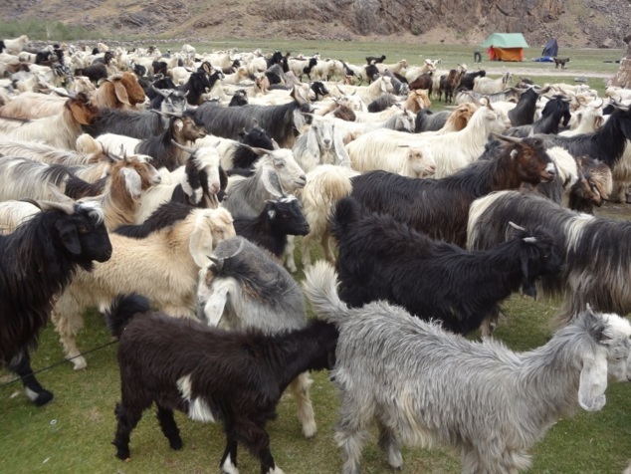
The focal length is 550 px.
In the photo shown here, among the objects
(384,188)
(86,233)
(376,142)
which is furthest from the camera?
(376,142)

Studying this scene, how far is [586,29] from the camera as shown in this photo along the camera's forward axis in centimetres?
4897

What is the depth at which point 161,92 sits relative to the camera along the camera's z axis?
437 inches

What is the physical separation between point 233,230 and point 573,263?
8.80ft

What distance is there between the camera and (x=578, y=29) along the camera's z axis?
4878 centimetres

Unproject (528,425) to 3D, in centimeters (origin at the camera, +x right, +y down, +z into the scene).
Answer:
(108, 96, 278)

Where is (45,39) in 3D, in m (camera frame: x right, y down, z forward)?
(-20.95, -15.31, 42.47)

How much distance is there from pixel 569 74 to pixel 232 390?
2503 cm

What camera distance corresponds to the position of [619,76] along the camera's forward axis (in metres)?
16.8

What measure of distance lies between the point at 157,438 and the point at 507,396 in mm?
2362

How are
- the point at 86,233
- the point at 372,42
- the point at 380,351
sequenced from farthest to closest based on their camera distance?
the point at 372,42, the point at 86,233, the point at 380,351

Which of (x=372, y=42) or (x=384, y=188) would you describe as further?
(x=372, y=42)

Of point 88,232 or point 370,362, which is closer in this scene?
point 370,362

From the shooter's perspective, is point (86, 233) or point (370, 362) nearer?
point (370, 362)

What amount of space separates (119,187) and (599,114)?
24.1 feet

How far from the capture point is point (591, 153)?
23.8 feet

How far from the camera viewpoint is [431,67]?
787 inches

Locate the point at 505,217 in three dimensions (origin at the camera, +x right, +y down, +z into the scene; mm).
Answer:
(1656, -170, 4785)

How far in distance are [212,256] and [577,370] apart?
2324 millimetres

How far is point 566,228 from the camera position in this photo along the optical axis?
436cm

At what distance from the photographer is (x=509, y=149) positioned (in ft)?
18.4

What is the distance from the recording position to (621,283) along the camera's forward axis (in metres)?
4.02

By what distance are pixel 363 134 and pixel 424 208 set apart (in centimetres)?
330
